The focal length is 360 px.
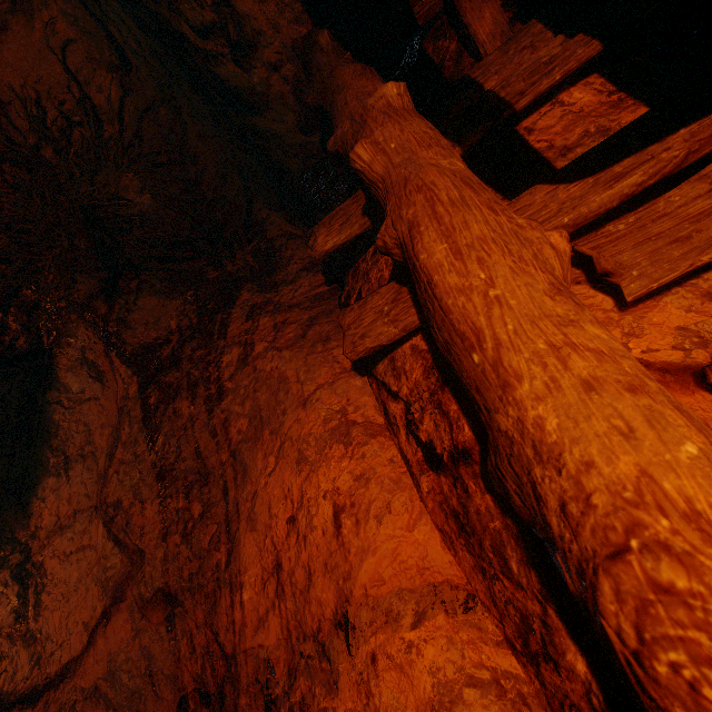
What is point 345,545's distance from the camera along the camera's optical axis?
4.15ft

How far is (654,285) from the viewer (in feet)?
3.07

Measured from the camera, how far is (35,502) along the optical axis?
2.84 metres

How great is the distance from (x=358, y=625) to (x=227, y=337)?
1855 millimetres

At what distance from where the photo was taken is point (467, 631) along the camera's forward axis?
3.20 ft

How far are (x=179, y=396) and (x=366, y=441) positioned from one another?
1495 mm

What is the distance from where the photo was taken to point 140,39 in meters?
2.51

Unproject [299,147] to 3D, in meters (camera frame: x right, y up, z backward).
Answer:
(-0.47, 1.74, -2.97)

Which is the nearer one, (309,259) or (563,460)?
(563,460)

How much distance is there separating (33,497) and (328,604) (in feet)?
9.80

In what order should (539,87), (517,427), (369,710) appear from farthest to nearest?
1. (539,87)
2. (369,710)
3. (517,427)

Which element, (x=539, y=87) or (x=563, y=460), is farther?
(x=539, y=87)

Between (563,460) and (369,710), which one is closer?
(563,460)

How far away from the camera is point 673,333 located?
3.14 feet

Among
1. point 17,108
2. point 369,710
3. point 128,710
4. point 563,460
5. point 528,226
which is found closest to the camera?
point 563,460

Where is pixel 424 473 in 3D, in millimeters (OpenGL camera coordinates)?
(239, -410, -1243)

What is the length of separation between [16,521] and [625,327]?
410 cm

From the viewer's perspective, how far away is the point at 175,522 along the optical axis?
6.71 ft

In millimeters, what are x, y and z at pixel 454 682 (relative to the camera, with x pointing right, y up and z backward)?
(252, -835, -910)

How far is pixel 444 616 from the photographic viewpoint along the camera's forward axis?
1.01m

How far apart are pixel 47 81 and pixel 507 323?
122 inches

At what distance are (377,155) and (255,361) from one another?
1.35 metres

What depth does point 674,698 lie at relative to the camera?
0.39 m
